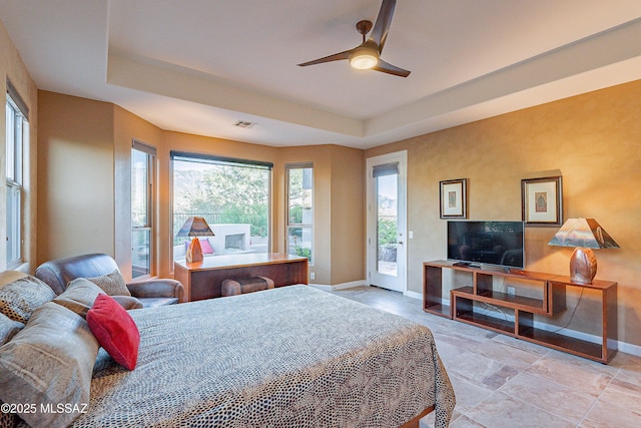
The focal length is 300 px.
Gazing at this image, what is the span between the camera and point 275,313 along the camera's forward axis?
207cm

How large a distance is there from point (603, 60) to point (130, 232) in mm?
5193

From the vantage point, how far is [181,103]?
3424 mm

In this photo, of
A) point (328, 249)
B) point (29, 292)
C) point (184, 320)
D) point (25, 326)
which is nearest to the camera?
point (25, 326)

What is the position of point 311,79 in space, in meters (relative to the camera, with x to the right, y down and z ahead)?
(-0.10, -1.56, 3.46)

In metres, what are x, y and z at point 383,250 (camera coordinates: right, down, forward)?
(1.15, 0.66, 5.46)

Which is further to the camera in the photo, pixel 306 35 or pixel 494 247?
pixel 494 247

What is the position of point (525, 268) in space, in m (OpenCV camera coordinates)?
(2.48, 0.65, 3.59)

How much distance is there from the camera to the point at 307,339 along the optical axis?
162 cm

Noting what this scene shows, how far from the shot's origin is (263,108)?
388 cm

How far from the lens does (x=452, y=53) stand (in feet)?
9.44

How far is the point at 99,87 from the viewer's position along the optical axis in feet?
9.84

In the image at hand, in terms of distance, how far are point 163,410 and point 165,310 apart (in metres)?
1.27

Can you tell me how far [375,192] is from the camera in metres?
5.63

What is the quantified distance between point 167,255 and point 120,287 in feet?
6.03

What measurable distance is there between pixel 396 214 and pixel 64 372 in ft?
15.8

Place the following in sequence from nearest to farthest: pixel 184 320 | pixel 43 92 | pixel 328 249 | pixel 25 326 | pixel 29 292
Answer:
1. pixel 25 326
2. pixel 29 292
3. pixel 184 320
4. pixel 43 92
5. pixel 328 249

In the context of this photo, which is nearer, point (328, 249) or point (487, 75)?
point (487, 75)

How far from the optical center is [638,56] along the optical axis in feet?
7.98

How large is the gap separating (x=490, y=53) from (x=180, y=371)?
11.6ft

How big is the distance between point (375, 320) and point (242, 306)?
3.26 ft

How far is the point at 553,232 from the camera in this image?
3.36 m

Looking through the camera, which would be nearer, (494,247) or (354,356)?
(354,356)
